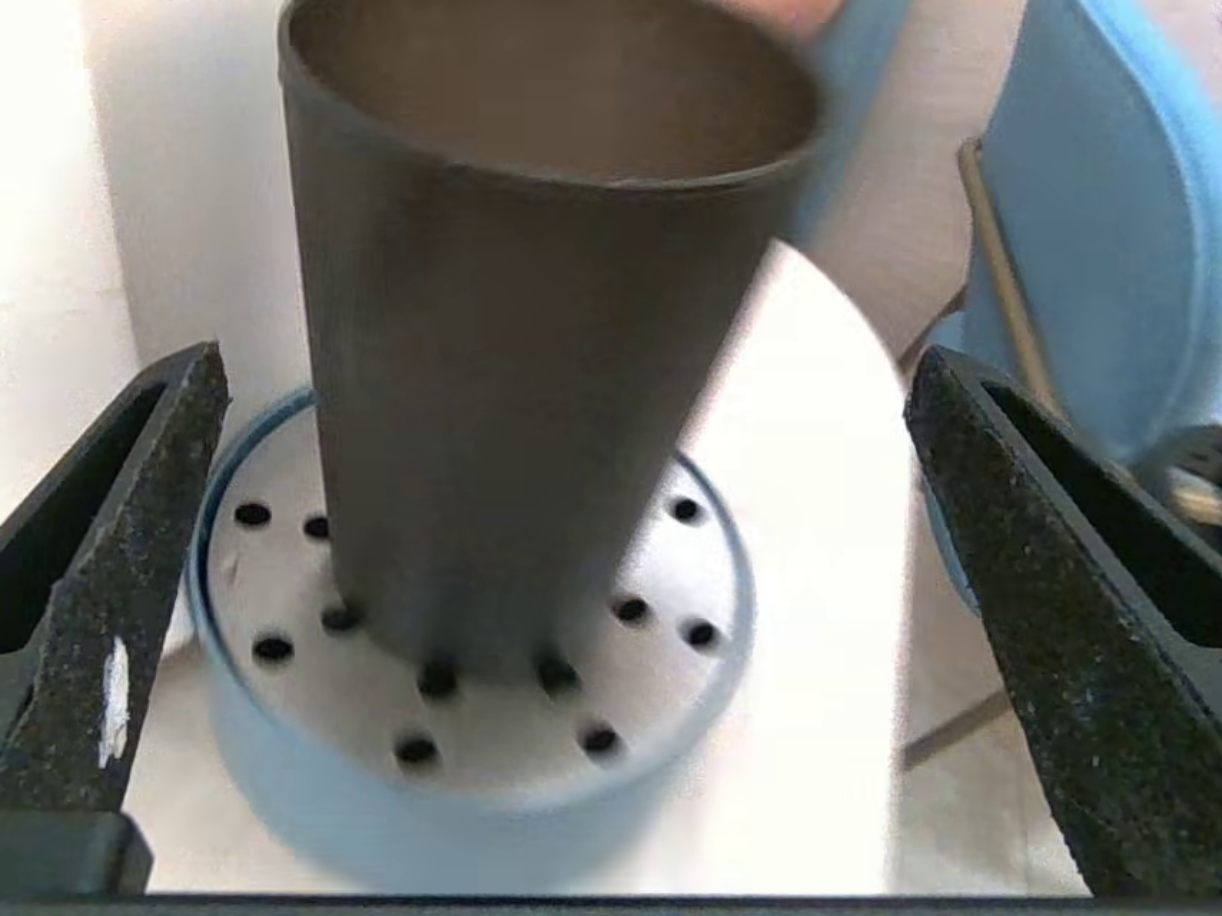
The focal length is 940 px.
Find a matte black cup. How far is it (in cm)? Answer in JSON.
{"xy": [551, 119], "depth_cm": 16.8}
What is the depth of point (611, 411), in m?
0.14
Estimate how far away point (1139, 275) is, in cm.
58.5
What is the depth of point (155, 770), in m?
0.22
